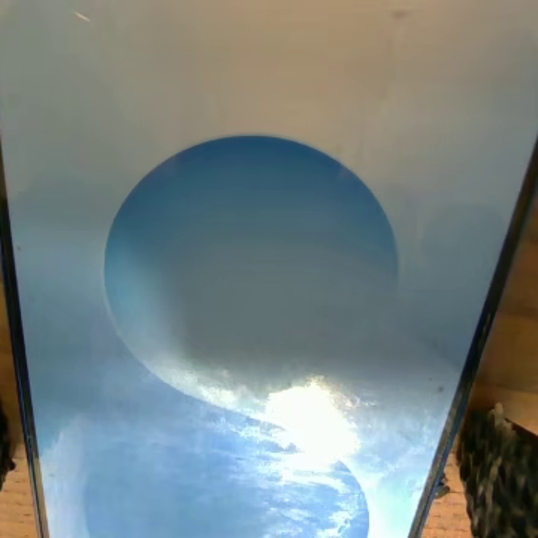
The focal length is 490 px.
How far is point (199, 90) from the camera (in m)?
0.064
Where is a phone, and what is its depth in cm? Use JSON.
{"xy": [268, 157], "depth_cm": 6.8}
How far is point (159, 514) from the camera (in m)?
0.099
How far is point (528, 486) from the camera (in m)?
0.079
